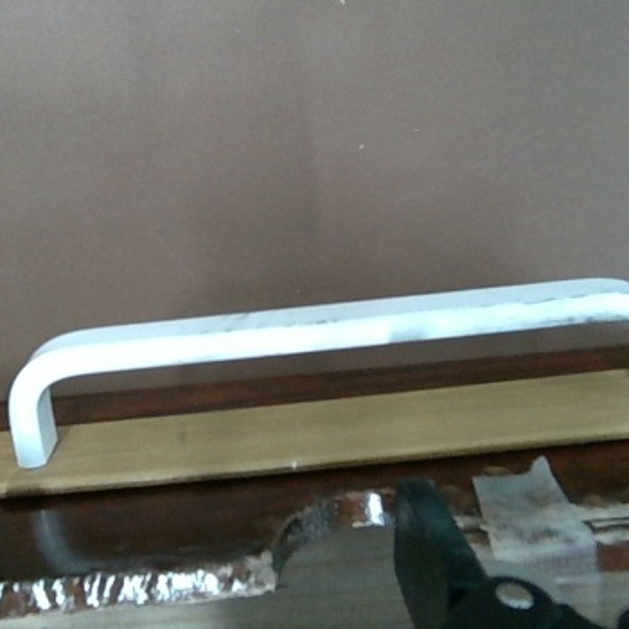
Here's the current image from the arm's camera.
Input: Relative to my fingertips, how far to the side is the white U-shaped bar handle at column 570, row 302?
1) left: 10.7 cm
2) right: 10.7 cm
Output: 2) right: 10.7 cm
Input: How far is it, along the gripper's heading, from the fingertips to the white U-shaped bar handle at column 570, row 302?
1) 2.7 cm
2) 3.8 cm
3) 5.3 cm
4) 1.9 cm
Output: 2) 3.8 cm
